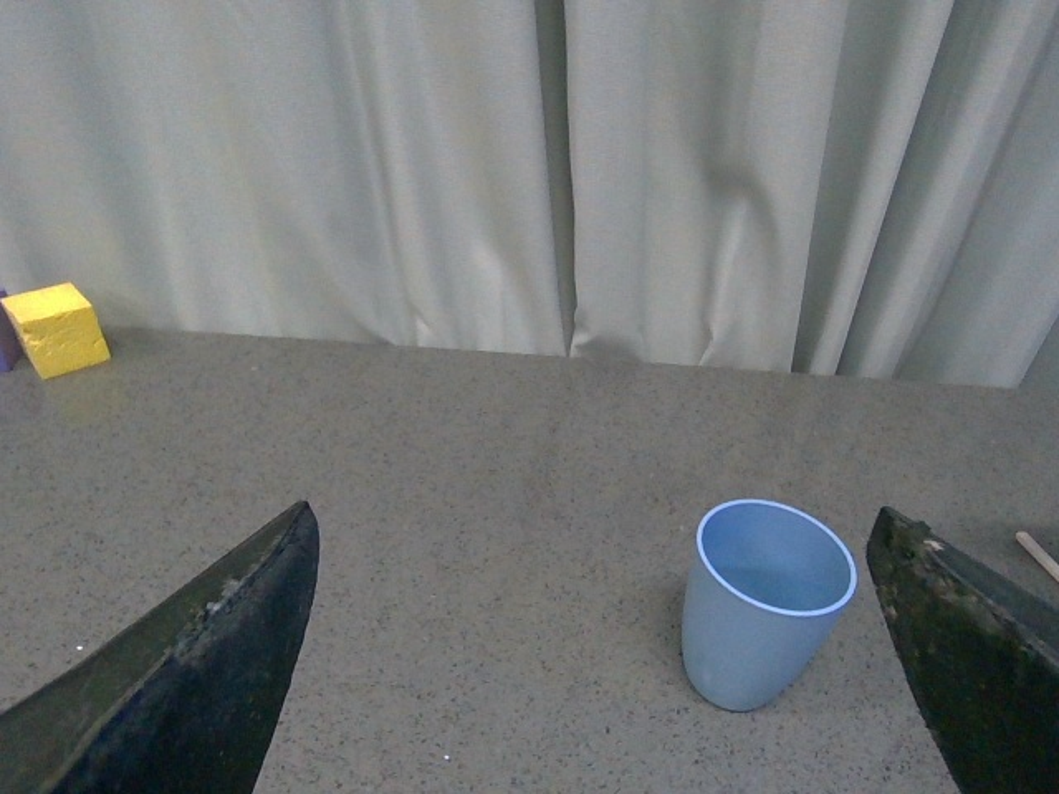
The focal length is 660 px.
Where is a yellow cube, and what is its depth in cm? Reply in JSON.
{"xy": [55, 330], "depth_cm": 59.5}
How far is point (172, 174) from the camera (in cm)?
60.2
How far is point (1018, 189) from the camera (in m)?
0.614
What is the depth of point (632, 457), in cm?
56.6
